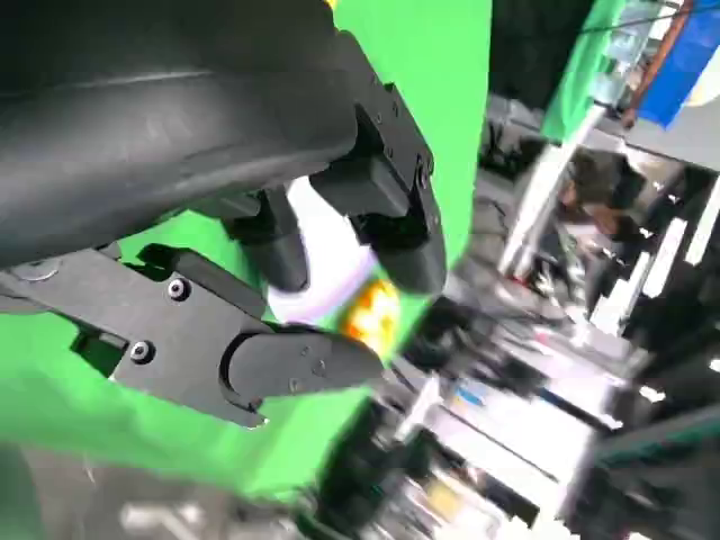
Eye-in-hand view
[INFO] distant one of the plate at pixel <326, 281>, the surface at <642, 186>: the surface at <642, 186>
